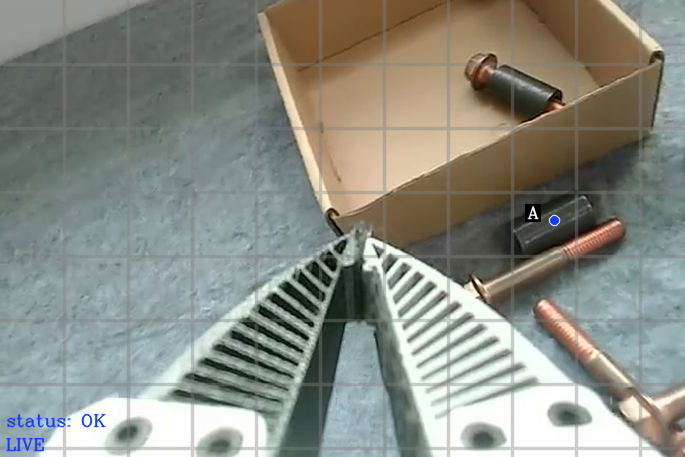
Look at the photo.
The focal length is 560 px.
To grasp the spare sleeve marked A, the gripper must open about 1.7 cm.
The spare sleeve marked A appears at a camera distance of 23.4 cm.
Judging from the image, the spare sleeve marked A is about 3.4 cm long.
